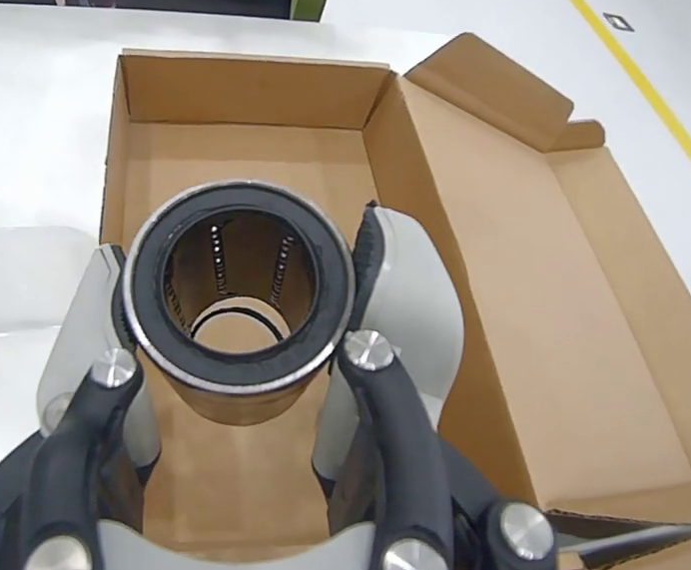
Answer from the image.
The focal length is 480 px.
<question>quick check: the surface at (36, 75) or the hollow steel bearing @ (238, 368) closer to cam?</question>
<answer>hollow steel bearing @ (238, 368)</answer>
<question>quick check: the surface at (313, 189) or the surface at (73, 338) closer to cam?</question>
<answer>surface at (73, 338)</answer>
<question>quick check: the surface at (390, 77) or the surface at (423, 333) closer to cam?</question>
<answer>surface at (423, 333)</answer>
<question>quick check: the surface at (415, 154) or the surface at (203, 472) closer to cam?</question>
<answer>surface at (203, 472)</answer>
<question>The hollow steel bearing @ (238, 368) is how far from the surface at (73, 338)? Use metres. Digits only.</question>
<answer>0.035</answer>
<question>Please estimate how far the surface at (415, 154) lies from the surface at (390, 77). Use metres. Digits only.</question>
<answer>0.078</answer>
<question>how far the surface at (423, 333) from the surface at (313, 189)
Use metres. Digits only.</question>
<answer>0.293</answer>
